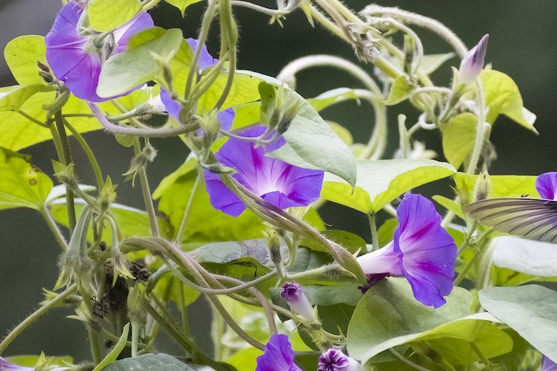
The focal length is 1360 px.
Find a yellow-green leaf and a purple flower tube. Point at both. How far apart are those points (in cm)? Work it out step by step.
Yellow-green leaf: pixel (382, 182), depth ≈ 48.9 cm
Purple flower tube: pixel (261, 175), depth ≈ 49.2 cm
Gap in the image plane ≈ 4.4 cm
Depth gap = 49.2 − 48.9 = 0.3 cm
Distance = √(gap in the image plane² + depth gap²) = √(4.4² + 0.3²) = 4.4 cm
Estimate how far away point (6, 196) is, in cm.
52.9
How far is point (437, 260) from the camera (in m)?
0.471
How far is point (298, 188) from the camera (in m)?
0.488
